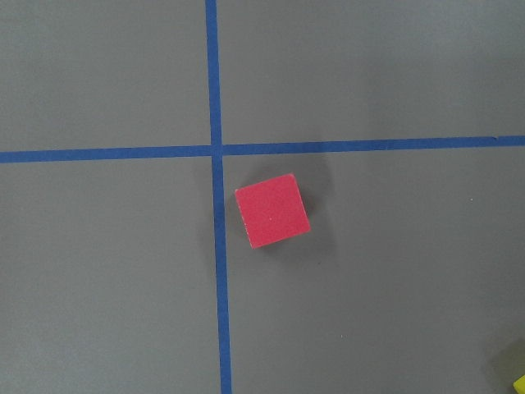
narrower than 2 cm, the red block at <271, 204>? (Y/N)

N.

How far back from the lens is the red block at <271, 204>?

Close to 11.8 in.

